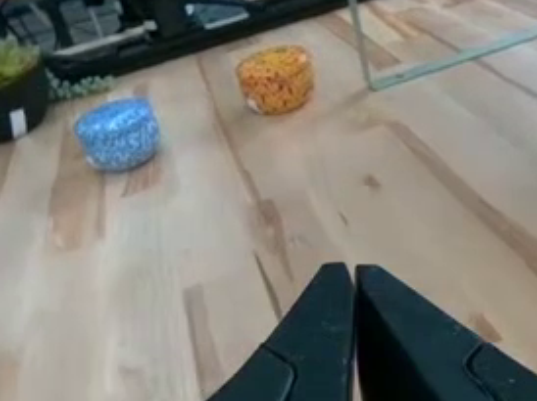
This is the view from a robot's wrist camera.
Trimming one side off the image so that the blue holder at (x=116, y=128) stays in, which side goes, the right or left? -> Right.
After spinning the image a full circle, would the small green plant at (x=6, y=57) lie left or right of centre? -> Left.
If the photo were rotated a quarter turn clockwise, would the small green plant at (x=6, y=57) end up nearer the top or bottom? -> Top.
